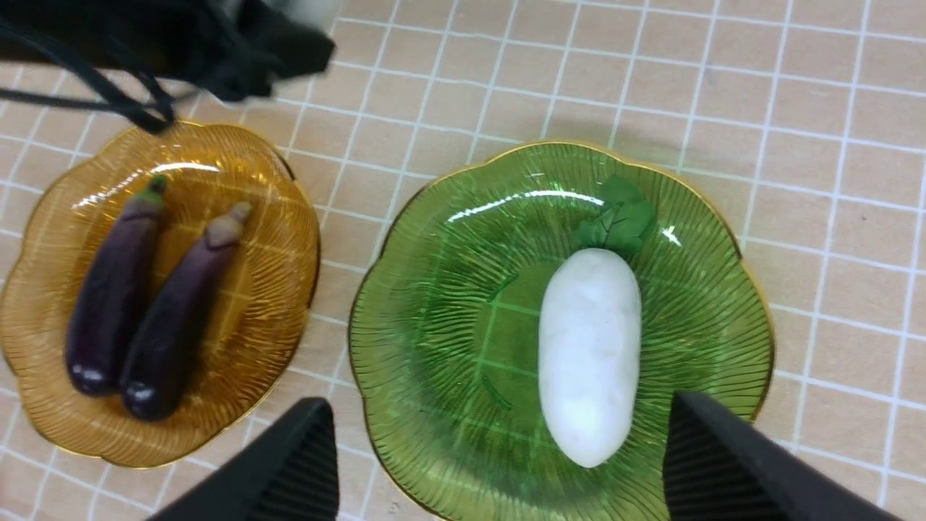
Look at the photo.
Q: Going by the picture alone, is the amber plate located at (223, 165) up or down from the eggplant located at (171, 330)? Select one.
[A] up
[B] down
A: A
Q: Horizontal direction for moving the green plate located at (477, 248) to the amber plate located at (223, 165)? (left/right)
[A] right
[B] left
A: B
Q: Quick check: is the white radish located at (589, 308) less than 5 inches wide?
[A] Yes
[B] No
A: A
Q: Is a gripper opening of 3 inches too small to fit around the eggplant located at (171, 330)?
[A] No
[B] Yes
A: A
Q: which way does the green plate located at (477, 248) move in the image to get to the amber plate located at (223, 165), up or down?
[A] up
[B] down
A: A
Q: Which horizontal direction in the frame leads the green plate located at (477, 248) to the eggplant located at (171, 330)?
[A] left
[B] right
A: A
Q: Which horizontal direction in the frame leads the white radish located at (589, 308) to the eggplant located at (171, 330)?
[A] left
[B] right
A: A
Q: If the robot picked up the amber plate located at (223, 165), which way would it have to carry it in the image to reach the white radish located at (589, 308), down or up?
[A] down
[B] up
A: A
